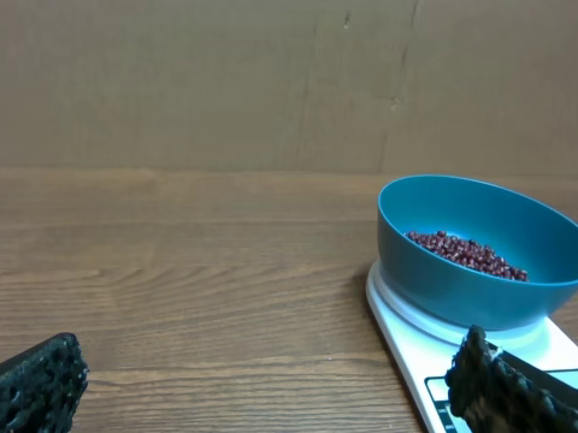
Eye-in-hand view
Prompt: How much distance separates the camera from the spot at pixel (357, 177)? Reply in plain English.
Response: The spot at pixel (357, 177) has a depth from the camera of 64.1 cm.

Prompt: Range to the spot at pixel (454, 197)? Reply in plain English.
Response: The depth of the spot at pixel (454, 197) is 40.2 cm.

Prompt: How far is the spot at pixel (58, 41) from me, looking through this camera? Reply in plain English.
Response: The spot at pixel (58, 41) is at a depth of 49.7 cm.

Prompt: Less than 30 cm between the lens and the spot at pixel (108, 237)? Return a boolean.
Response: False

